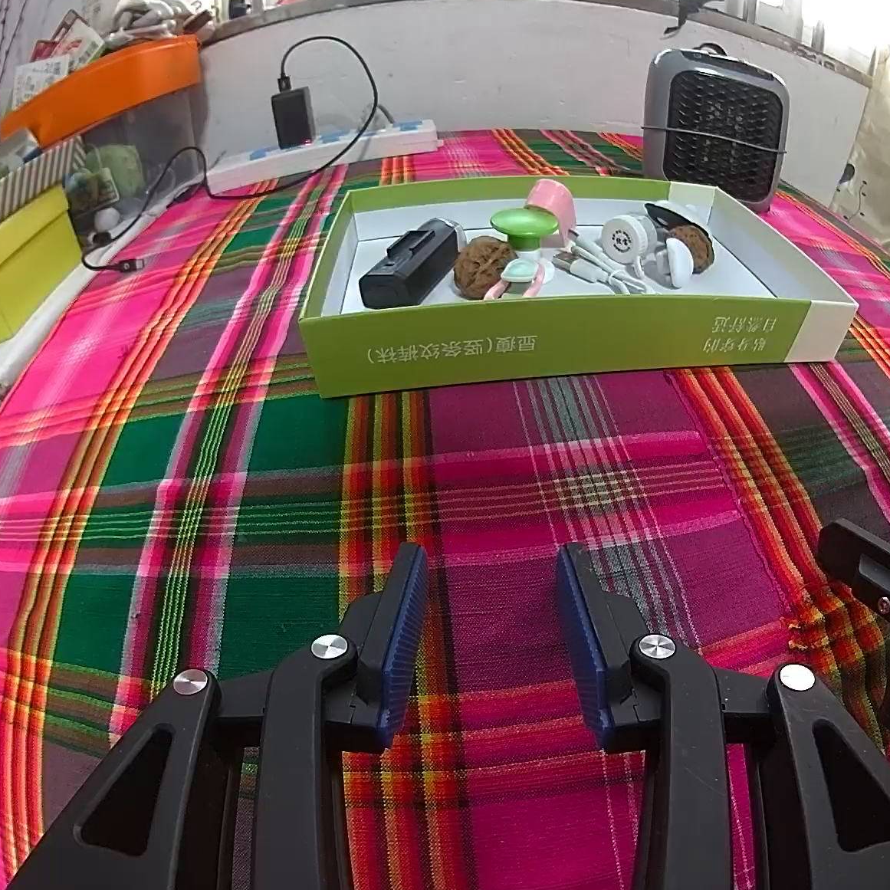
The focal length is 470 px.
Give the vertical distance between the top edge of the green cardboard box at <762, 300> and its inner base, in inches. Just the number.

1.4

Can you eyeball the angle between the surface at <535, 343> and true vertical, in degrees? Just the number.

1

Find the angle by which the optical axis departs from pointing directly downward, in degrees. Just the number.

41

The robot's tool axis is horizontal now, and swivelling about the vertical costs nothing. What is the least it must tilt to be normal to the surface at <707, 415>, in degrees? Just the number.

90

